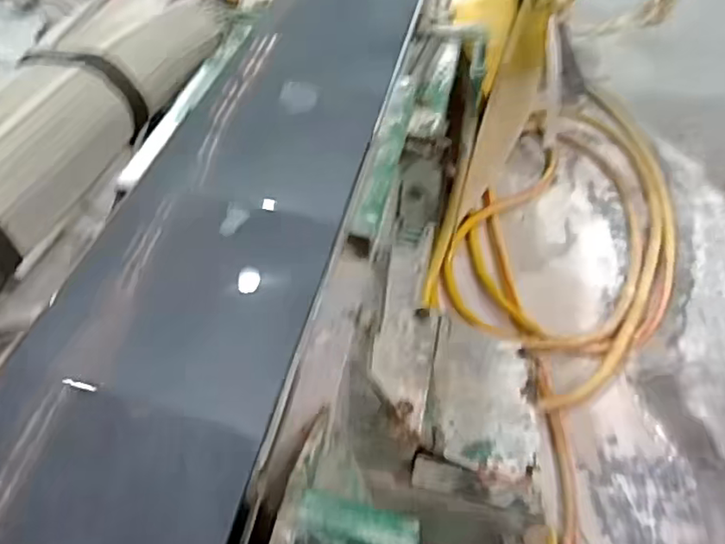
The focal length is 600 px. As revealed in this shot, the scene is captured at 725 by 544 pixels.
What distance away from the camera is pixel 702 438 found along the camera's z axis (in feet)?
5.195

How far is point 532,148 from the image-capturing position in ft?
6.979

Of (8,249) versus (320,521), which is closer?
(320,521)

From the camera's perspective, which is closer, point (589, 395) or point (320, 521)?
point (320, 521)

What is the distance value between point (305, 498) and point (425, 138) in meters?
0.646

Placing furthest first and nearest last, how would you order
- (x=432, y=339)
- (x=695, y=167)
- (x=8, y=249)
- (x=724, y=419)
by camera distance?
(x=695, y=167), (x=724, y=419), (x=432, y=339), (x=8, y=249)

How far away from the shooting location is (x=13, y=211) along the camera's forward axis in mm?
964

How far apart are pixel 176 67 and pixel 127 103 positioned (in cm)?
13.2

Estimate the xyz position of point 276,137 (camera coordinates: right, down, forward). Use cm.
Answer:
(-28.6, -44.5, 191.3)

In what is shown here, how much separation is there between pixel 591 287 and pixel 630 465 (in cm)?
48.0

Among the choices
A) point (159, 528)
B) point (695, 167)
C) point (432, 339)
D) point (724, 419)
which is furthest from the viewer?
point (695, 167)

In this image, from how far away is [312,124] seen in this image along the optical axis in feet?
6.428

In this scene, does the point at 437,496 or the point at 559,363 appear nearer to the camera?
the point at 437,496

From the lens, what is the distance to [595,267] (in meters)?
1.858

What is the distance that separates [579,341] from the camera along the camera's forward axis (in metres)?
1.678

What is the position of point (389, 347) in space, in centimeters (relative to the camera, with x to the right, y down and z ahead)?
(4.1, 12.8, 115.2)

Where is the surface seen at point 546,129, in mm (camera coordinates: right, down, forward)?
(615, -501, 2110)

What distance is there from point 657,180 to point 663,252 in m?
0.381

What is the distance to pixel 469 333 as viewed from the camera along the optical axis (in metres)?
1.194

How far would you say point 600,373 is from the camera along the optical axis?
5.451 feet

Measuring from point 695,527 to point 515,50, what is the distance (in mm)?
1054

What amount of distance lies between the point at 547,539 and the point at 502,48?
39.41 inches

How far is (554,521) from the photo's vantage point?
1.411 meters
